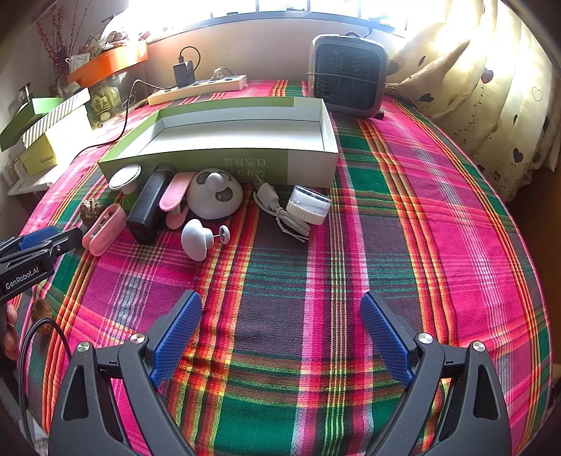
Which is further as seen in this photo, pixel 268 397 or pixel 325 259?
pixel 325 259

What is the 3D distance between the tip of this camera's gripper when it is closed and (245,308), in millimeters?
24

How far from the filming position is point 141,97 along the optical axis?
19.33 inches

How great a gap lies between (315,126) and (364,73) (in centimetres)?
11.9

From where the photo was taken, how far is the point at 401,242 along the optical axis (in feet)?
0.465

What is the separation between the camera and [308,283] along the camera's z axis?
12.5 centimetres

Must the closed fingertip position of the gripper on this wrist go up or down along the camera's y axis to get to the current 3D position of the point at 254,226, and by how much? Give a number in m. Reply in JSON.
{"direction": "up", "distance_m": 0.043}

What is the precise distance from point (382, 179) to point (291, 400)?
19.5 cm

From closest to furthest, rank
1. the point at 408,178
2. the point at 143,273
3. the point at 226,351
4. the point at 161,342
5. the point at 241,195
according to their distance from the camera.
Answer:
the point at 161,342
the point at 226,351
the point at 143,273
the point at 241,195
the point at 408,178

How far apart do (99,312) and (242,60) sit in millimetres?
660

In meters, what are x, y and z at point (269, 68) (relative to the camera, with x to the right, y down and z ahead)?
(-0.026, -0.470, 0.475)

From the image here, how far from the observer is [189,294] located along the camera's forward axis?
0.100 meters

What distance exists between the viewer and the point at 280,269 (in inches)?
5.15

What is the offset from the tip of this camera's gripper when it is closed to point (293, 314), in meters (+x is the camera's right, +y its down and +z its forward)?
(0.007, 0.007, -0.016)

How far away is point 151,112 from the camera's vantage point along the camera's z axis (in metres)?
0.363

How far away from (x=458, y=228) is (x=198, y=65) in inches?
28.76

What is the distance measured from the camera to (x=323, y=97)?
274mm

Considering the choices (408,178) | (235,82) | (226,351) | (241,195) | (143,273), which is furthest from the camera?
(235,82)

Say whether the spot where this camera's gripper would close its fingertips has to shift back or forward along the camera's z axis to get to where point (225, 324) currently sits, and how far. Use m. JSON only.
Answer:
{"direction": "back", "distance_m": 0.020}

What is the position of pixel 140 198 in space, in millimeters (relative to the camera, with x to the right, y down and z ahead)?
(-103, -28, 135)

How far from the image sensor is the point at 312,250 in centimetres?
13.9

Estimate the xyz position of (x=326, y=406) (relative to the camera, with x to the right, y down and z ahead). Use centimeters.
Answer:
(2.4, 8.5, 8.1)

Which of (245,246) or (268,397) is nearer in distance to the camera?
(268,397)

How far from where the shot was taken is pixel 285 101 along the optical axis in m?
0.243

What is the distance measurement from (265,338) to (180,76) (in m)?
0.567

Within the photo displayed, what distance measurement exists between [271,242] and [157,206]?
0.087m
